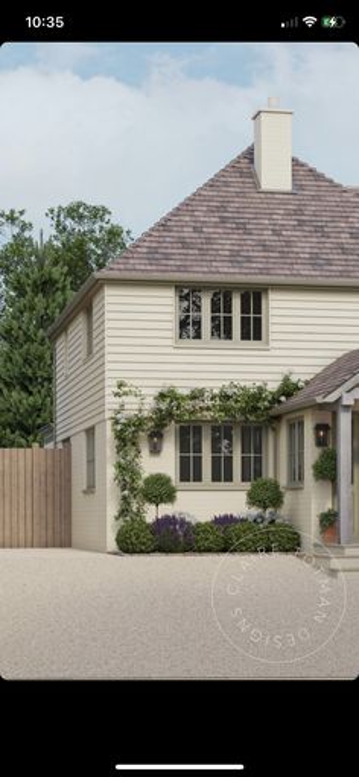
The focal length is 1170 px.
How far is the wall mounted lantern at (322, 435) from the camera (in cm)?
1756.2
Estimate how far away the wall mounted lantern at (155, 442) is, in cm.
1882.8
